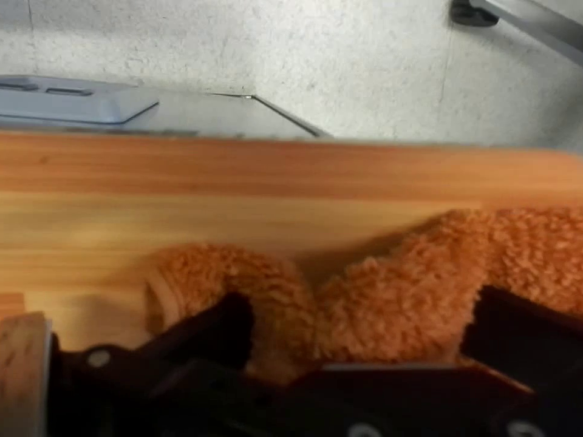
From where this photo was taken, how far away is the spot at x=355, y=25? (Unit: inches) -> 26.4 in
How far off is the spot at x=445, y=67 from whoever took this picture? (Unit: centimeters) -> 71.0 cm
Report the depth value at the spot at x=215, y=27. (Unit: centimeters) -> 63.9 cm
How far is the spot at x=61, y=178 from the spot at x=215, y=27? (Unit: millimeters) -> 588 mm
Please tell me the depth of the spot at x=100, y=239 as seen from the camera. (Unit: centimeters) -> 12.4 cm
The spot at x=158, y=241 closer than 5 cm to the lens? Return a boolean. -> False
